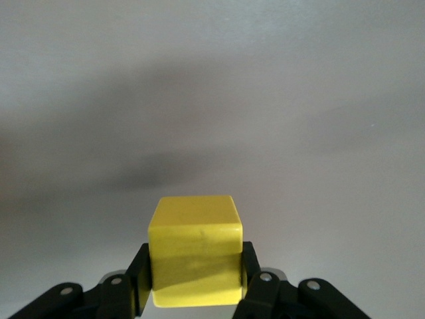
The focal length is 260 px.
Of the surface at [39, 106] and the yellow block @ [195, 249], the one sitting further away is the surface at [39, 106].
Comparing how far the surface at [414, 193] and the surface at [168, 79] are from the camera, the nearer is the surface at [168, 79].
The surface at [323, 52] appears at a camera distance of 29.2 centimeters.
